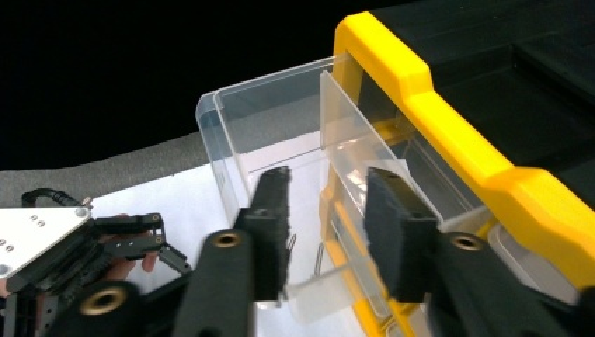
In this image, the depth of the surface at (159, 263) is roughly 410 millimeters.
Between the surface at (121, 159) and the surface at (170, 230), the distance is 988 millimeters.
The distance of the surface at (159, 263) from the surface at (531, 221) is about 421 millimeters.
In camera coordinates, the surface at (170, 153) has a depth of 1266 millimeters.
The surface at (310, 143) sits 230 millimeters from the camera.
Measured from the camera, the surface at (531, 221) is 99 millimeters away.
